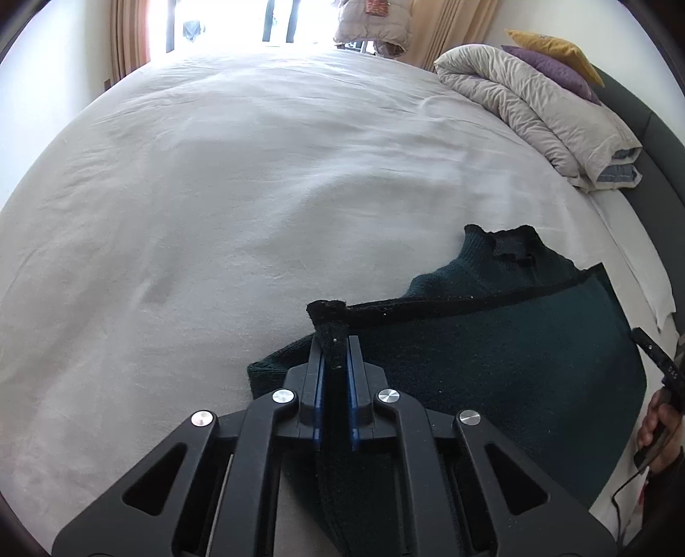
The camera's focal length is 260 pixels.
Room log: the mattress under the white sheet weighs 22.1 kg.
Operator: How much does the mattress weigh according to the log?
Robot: The log says the mattress weighs 22.1 kg.
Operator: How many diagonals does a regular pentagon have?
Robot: A regular pentagon has five diagonals.
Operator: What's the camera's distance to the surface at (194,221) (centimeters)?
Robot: 15.7
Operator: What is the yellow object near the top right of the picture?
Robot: It is a yellow pillow or cushion.
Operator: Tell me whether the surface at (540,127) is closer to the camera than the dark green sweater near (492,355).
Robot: No
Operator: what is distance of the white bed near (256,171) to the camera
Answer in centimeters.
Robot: 19.8
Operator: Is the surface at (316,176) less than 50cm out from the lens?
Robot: Yes
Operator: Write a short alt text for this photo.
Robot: A gripper reaches toward a dark garment lying on a bed with a white sheet.
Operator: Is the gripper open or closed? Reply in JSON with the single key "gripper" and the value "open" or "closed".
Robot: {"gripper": "open"}
